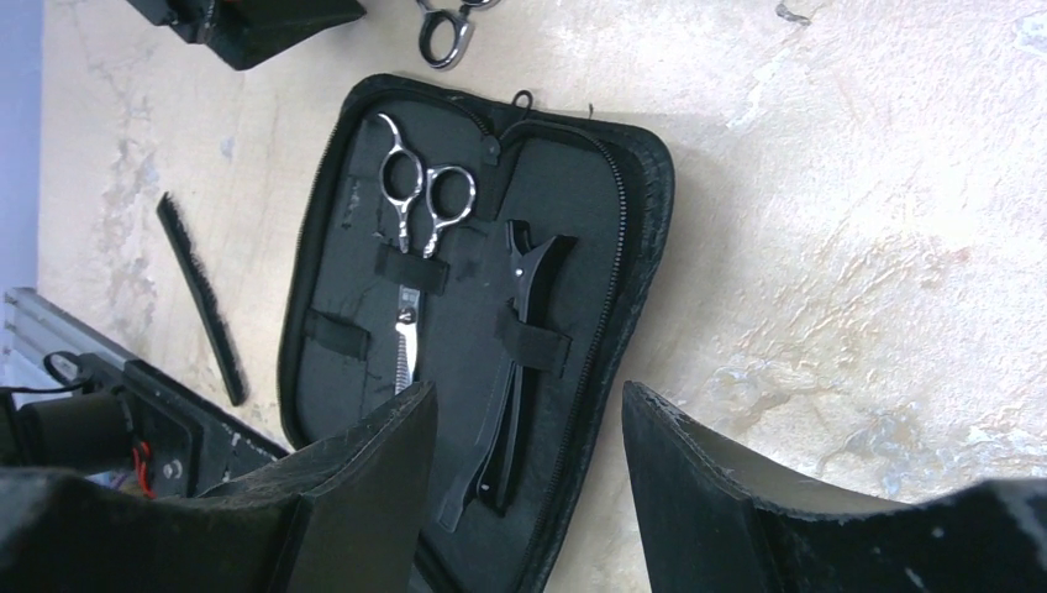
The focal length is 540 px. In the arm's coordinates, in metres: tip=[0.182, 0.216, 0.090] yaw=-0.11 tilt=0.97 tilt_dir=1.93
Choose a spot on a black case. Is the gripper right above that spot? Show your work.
Black case: pixel (572, 173)
Spot straight below the gripper: (611, 377)
Gap right in the picture ≈ -0.019 m
Gap up in the picture ≈ 0.076 m
Picture right, in the arm's axes = (cos(yaw), sin(yaw)) = (cos(-0.11), sin(-0.11)) = (0.994, -0.110)
Picture up, in the arm's axes = (-sin(yaw), cos(yaw)) = (0.110, 0.994)
Move = gap right × picture right + gap up × picture up = -0.019 × (0.994, -0.110) + 0.076 × (0.110, 0.994) = (-0.011, 0.078) m
Goal = tip + move = (0.182, 0.216) + (-0.011, 0.078) = (0.171, 0.294) m
Distance to move = √((-0.011)² + 0.078²) = 0.079 m
Lined up (within 0.02 m)? 0.079 ≥ 0.02, so no
